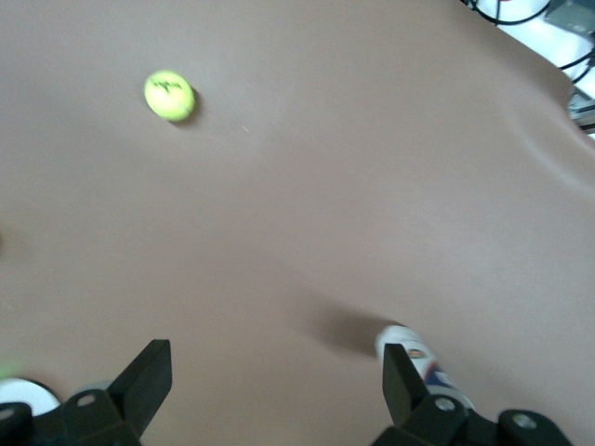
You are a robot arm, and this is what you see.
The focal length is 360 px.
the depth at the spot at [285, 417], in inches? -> 25.9 in
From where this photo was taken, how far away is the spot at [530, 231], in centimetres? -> 61.1 cm
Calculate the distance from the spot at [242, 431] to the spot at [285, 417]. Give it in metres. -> 0.086 m
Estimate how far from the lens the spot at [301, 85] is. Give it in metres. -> 0.583 m
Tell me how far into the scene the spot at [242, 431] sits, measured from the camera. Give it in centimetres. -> 66.2 cm
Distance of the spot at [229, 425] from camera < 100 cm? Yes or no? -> yes
